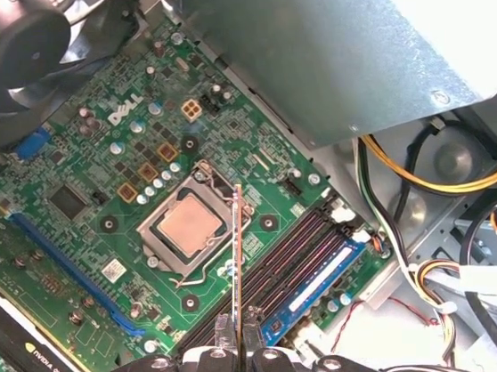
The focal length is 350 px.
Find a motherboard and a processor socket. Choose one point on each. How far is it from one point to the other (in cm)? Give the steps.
Motherboard: at (101, 227), depth: about 23.6 cm
Processor socket: at (187, 230), depth: about 23.4 cm
Offset across the image: about 5.8 cm
Depth offset = 23.6 - 23.4 = 0.2 cm
Total distance = sqrt(offset across the image^2 + depth offset^2) = sqrt(5.8^2 + 0.2^2) = 5.8 cm
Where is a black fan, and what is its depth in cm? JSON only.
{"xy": [1, 27], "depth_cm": 11.7}
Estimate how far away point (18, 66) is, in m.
0.13
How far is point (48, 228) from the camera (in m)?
0.23
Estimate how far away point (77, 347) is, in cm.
17.0
